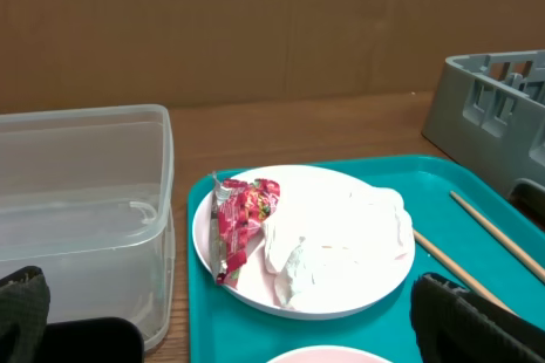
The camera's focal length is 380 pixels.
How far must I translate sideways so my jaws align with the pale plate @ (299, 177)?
That's 0.070 metres right.

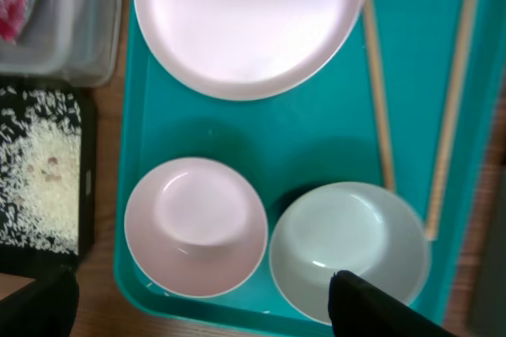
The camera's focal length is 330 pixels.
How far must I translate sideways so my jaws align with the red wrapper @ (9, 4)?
That's 0.170 metres left.

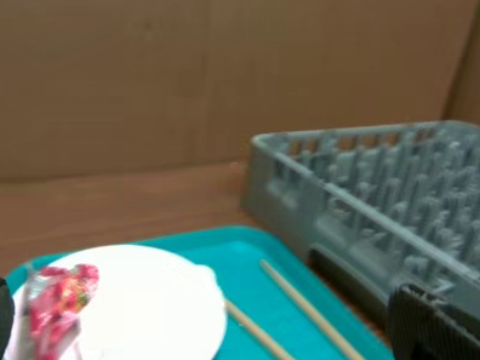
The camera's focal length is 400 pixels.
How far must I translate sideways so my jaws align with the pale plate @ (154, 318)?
That's 0.043 metres left.

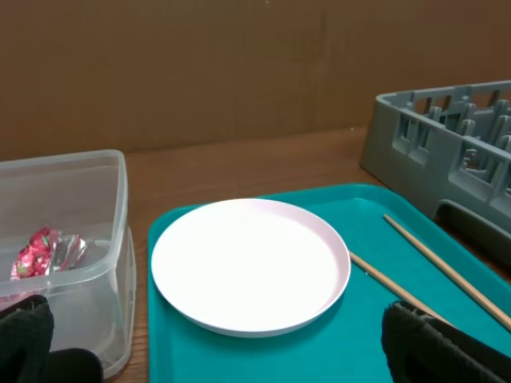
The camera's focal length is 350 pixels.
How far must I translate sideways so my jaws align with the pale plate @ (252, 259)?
That's 0.034 metres right.

